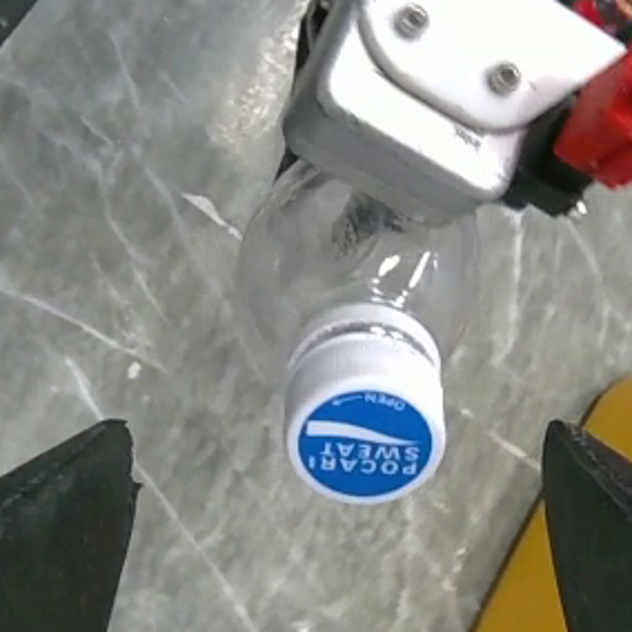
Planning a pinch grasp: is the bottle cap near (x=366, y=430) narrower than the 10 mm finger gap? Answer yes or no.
No.
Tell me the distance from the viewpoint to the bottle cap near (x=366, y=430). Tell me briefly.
Somewhere near 159 mm.
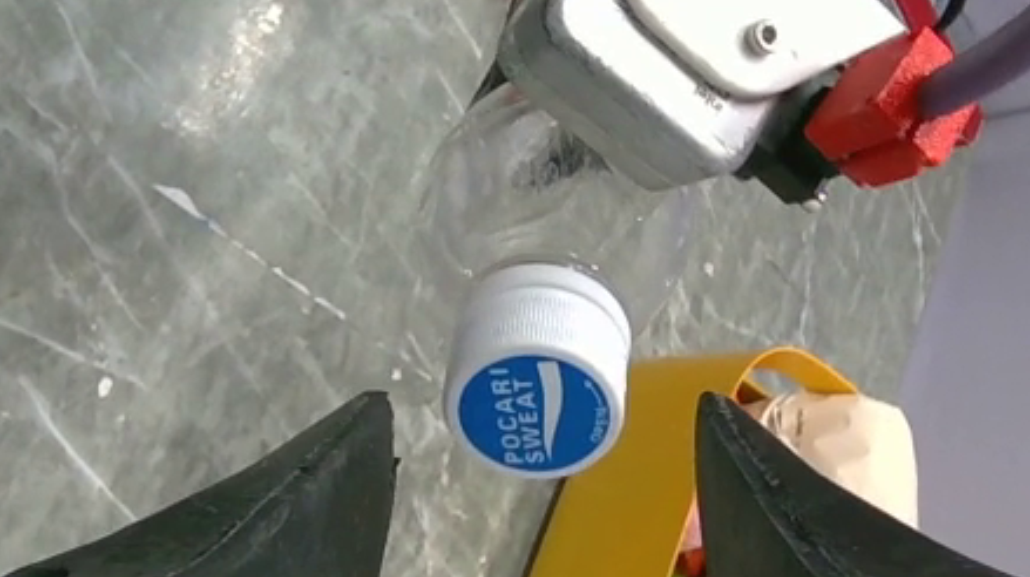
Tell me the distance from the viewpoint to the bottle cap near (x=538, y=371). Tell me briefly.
Somewhere near 144 mm.
